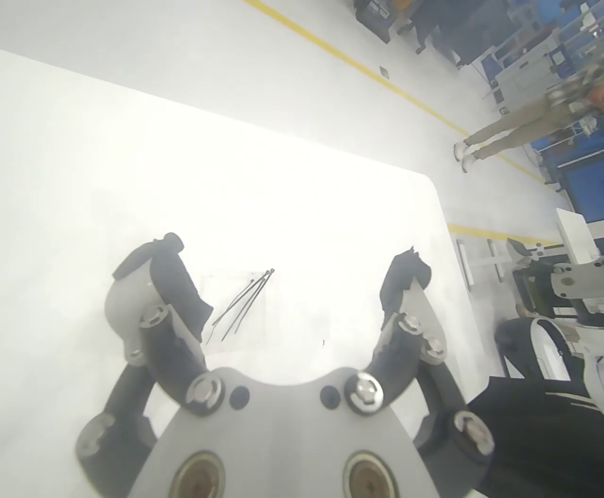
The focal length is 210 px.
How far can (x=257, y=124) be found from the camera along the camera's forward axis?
1.260 m

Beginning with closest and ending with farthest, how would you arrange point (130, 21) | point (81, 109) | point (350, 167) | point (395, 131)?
point (81, 109) → point (350, 167) → point (130, 21) → point (395, 131)

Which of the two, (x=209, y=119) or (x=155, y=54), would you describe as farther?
(x=155, y=54)

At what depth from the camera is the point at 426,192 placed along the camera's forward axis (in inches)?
24.35

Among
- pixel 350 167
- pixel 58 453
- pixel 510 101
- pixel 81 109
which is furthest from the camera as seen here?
pixel 510 101

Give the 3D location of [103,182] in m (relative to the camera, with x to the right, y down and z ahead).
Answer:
(-0.222, -0.077, 0.249)

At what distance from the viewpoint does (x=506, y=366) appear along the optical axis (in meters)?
1.830

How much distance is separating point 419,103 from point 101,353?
126.93 inches

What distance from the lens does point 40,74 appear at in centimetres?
24.4

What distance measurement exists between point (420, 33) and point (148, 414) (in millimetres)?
4341

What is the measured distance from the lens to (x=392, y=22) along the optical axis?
7.203 feet

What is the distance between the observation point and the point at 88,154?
24.9cm

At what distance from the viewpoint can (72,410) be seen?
7.63 inches

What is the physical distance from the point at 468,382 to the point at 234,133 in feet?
2.476

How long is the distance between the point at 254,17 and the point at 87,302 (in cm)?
207.8

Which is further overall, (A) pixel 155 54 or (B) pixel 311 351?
(A) pixel 155 54

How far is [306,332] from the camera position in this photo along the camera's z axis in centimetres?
33.0

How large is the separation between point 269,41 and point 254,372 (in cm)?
201.6

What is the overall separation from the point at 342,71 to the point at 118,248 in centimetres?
227.0

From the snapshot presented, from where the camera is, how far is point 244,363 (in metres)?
0.275

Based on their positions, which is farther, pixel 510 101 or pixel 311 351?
pixel 510 101

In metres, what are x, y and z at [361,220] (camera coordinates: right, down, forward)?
(0.154, -0.058, 0.459)

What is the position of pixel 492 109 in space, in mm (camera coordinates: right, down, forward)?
(3601, -2459, 3749)
